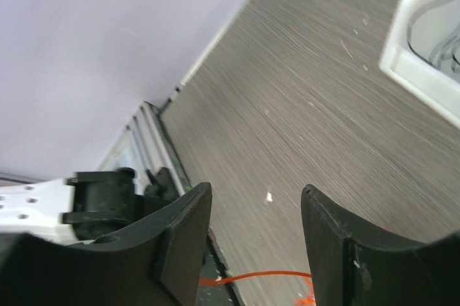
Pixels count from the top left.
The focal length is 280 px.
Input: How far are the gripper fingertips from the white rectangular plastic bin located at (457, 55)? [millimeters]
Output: ~239 mm
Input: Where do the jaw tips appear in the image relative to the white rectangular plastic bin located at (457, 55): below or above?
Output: below
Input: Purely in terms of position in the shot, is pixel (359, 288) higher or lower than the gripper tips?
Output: lower
